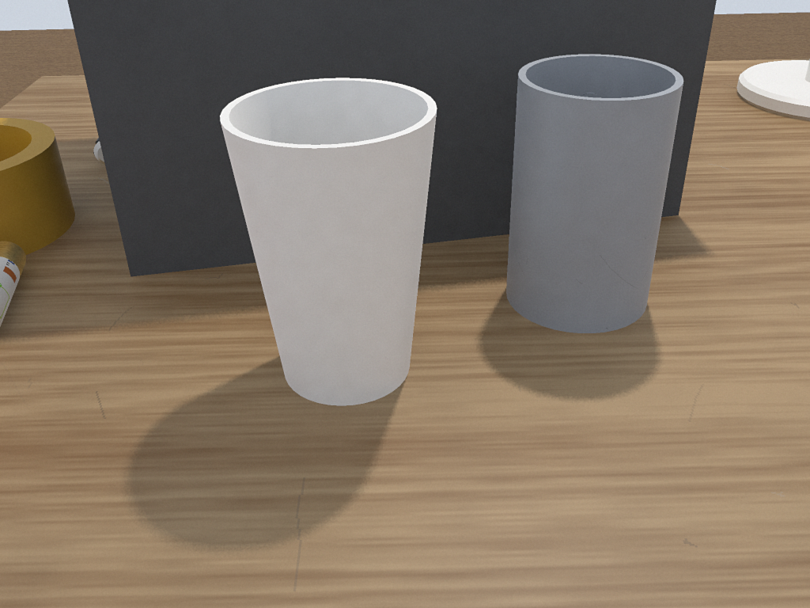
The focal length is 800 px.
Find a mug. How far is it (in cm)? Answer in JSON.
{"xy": [588, 188], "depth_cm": 32.0}
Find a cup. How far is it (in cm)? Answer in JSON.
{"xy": [336, 225], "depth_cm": 26.6}
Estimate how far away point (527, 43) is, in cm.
38.6
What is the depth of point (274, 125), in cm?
30.7
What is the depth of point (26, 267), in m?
0.418
